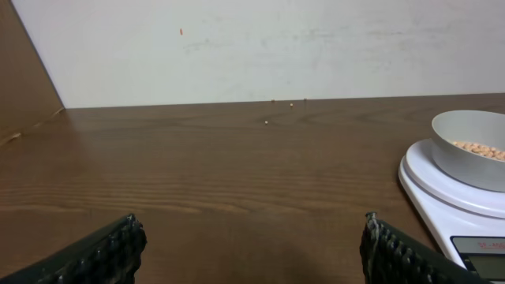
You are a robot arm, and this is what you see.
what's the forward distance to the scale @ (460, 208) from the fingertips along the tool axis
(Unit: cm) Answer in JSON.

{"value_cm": 14}

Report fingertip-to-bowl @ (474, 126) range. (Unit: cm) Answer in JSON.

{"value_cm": 38}

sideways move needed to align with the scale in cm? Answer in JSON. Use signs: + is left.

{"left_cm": -22}

